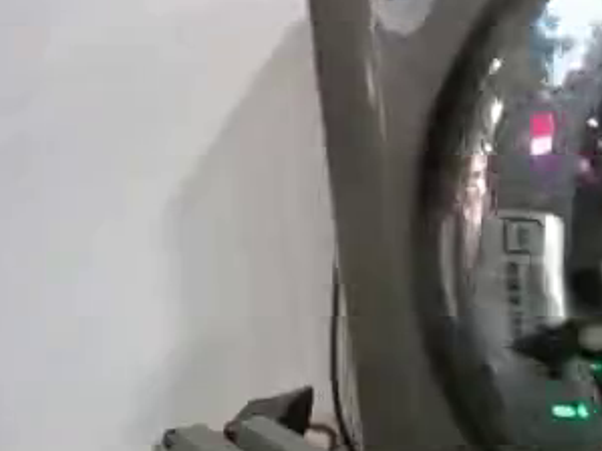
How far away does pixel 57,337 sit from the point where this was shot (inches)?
52.4 inches or so.
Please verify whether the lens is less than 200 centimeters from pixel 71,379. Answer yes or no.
yes
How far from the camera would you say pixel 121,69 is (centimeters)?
It's 132.0 centimeters away.
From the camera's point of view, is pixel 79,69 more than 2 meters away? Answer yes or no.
no
